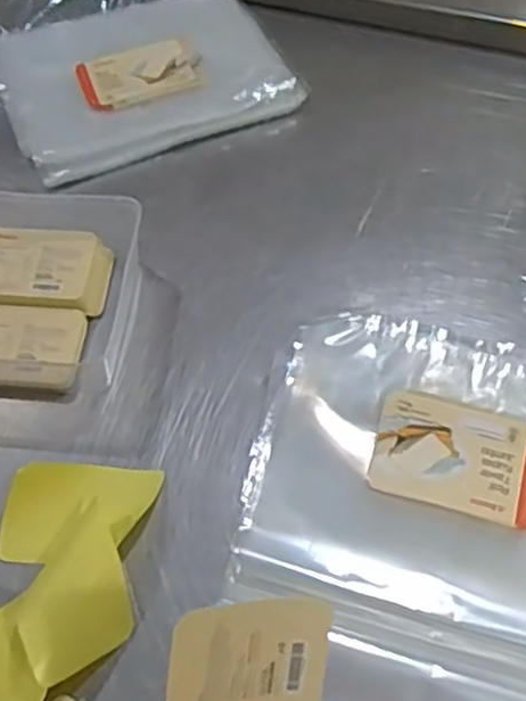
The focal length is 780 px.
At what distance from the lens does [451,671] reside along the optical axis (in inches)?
21.82

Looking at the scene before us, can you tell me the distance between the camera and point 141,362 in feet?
2.381

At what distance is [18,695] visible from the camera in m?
0.550

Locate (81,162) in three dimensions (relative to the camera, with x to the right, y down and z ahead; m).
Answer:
(-0.198, -0.205, 0.857)

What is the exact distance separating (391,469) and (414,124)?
1.506ft

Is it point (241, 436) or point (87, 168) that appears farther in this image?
point (87, 168)

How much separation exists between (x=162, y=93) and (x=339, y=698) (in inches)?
26.26

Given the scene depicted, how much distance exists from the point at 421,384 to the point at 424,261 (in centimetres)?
18.3

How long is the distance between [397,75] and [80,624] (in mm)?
723

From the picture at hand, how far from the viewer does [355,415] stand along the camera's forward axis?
64.3 cm

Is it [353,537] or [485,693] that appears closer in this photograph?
[485,693]

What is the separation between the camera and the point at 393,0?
1.027 metres

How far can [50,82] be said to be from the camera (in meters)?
0.907

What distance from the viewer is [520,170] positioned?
87.5cm

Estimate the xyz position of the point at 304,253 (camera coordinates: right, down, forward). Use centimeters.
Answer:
(4.2, -9.7, 78.7)

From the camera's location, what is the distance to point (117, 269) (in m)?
0.770

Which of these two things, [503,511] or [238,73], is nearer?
[503,511]

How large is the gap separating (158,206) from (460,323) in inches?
12.93

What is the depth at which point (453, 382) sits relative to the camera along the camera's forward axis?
0.652 meters

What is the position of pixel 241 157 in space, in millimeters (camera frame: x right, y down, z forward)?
(-23, -213, 872)

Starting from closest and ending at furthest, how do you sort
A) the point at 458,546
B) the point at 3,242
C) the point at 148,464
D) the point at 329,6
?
the point at 458,546 < the point at 148,464 < the point at 3,242 < the point at 329,6

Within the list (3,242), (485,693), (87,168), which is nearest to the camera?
(485,693)

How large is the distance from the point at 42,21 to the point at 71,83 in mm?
132
